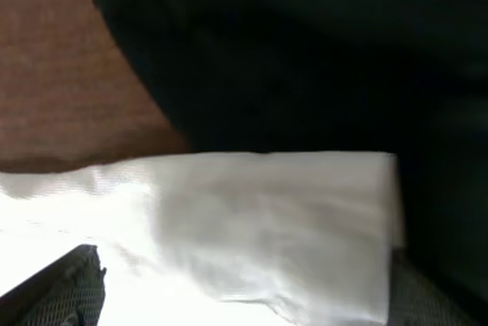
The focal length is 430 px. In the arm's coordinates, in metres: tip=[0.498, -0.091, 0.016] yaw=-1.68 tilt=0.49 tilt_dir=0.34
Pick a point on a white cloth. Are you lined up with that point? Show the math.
White cloth: at (244, 238)
Where the gripper would land: (252, 251)
Offset right in the picture ~ -0.002 m
Offset up in the picture ~ 0.004 m
Picture right, in the arm's axes = (cos(yaw), sin(yaw)) = (cos(-1.68), sin(-1.68)) = (-0.109, -0.994)
Picture up, in the arm's axes = (-sin(yaw), cos(yaw)) = (0.994, -0.109)
Move = offset right * picture right + offset up * picture up = -0.002 * (-0.109, -0.994) + 0.004 * (0.994, -0.109) = (0.004, 0.002) m
Target = tip + move = (0.498, -0.091) + (0.004, 0.002) = (0.502, -0.089) m
Length of the move = sqrt(0.004**2 + 0.002**2) = 0.004 m
Lined up (within 0.02 m)? 0.004 < 0.02, so yes
